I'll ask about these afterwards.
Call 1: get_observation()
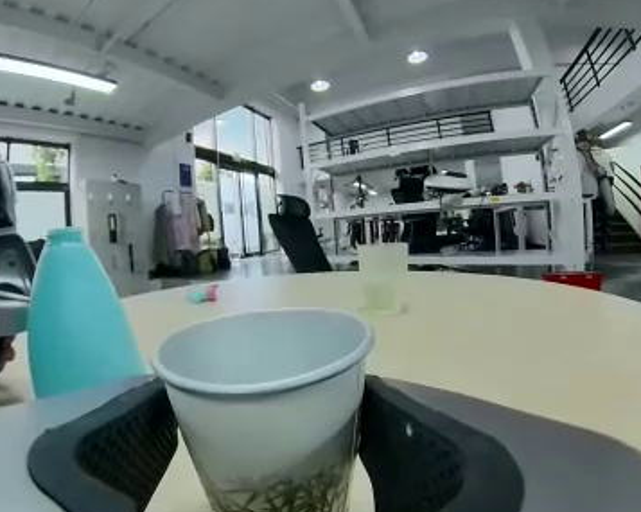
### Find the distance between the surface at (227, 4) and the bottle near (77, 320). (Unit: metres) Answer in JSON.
{"value_m": 2.78}

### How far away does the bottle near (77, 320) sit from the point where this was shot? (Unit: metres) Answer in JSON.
{"value_m": 0.12}

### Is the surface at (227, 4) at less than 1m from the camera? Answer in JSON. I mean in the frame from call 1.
{"value": false}

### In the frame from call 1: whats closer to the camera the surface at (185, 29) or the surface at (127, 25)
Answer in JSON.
{"value": "surface at (127, 25)"}

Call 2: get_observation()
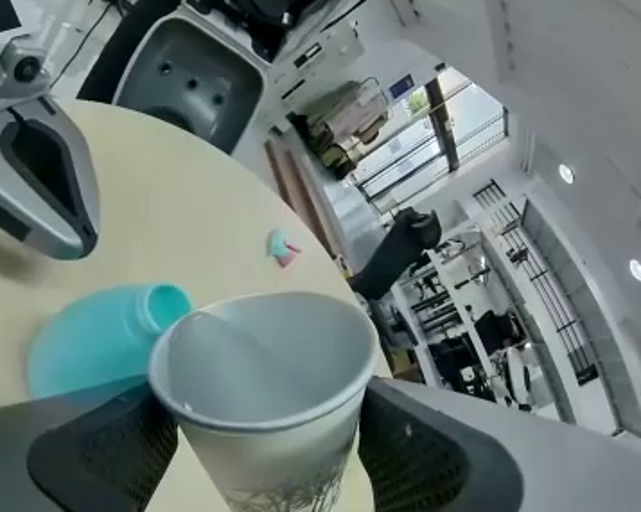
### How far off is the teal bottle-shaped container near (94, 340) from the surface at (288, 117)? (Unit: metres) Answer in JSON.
{"value_m": 4.70}

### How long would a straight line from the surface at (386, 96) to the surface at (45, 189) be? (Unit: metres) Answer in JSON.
{"value_m": 5.35}

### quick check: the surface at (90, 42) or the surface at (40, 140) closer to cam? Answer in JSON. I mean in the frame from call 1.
{"value": "surface at (90, 42)"}

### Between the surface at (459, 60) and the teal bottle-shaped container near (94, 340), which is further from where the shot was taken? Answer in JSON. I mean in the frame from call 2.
{"value": "surface at (459, 60)"}

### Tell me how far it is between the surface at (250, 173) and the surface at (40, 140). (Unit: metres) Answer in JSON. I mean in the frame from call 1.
{"value_m": 4.05}

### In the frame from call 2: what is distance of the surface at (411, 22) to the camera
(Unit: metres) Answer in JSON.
{"value_m": 3.37}

